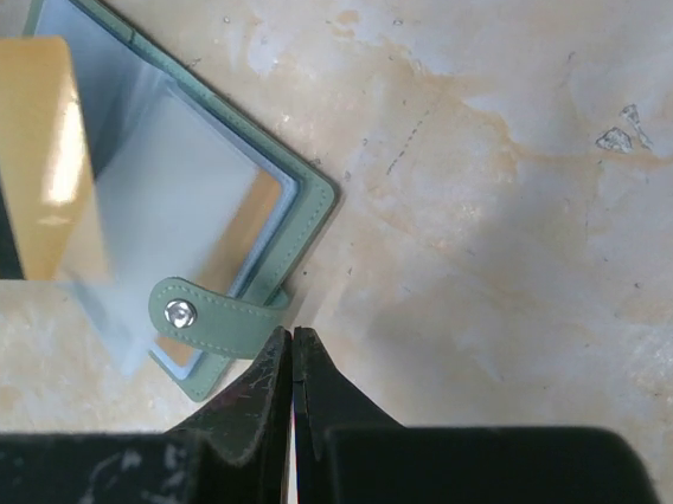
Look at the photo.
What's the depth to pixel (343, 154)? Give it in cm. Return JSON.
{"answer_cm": 16.4}
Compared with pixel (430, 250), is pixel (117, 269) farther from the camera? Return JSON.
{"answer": true}
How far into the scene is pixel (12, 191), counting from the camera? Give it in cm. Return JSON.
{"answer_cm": 17.5}
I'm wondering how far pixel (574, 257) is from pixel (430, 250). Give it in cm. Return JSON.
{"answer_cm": 3.9}
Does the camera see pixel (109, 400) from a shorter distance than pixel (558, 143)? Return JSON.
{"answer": false}
